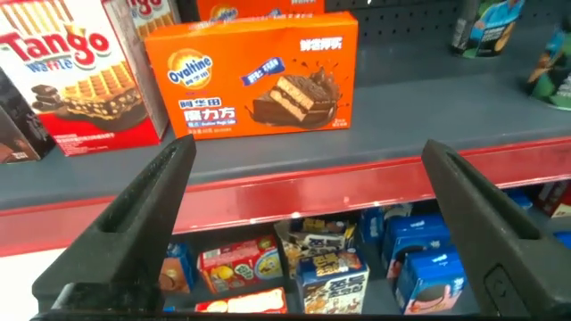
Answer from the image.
(1) Give an estimate of the distance between point (104, 262) and the orange wafer box at pixel (254, 76). Give it in inches.
Solution: 8.4 in
(2) Ranking point (377, 258) and the orange wafer box at pixel (254, 76) by distance from the camera, which comes out farther?
Solution: point (377, 258)
(3) how far apart point (335, 117) and the red Tango box at pixel (77, 76)
Give it in inches.
Solution: 9.0 in
(4) What's the spatial distance between point (315, 39) and point (331, 300) (inches)?
Solution: 16.1 in
